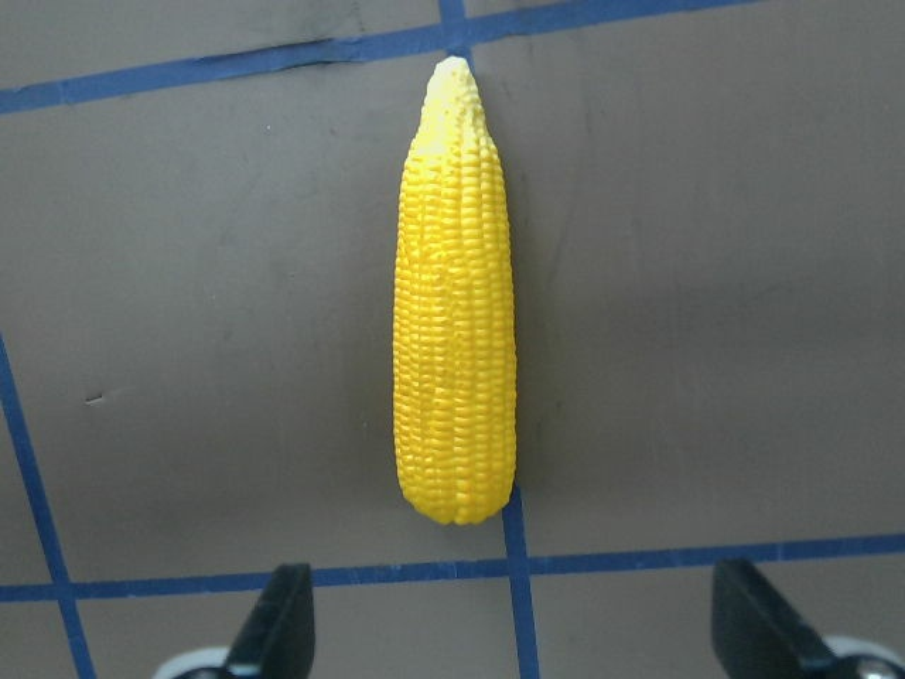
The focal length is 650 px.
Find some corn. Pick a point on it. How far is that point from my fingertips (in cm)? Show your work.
Where the fingertips would meet: at (506, 576), depth ≈ 16.0 cm
Corn: at (454, 317), depth ≈ 24.7 cm
Ahead = object depth - fingertip depth = 24.7 - 16.0 = 8.7 cm
Right of the fingertips ≈ -1.3 cm
Down from the fingertips ≈ -6.6 cm
Total distance = sqrt(ahead^2 + right^2 + down^2) = sqrt(8.7^2 + (-1.3)^2 + (-6.6)^2) = 11.0 cm
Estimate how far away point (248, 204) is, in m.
0.290
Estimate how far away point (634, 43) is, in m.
0.262
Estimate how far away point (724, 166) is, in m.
0.269
